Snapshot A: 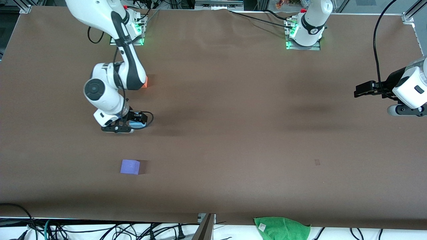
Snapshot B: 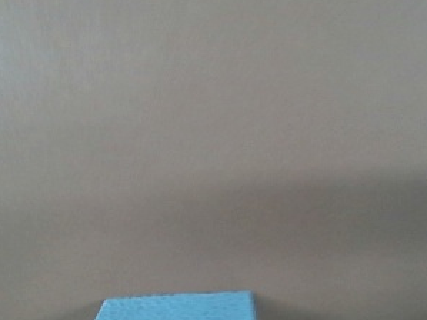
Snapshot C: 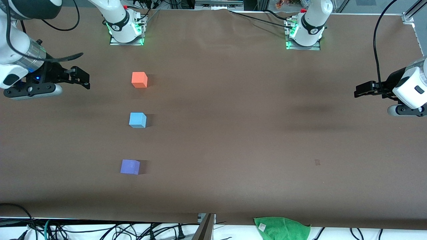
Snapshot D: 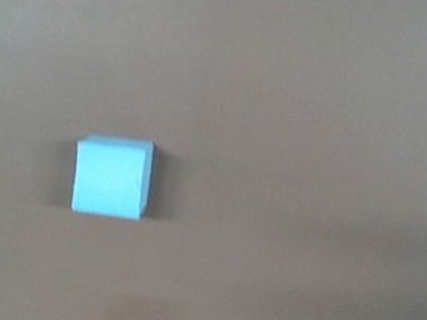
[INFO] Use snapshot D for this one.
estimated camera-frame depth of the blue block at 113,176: 462mm
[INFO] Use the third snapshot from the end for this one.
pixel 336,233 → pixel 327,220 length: 6mm
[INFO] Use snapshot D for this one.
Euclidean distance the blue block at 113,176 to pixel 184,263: 133mm
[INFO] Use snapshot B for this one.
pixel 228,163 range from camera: 218mm
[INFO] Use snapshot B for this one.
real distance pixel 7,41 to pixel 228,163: 98mm
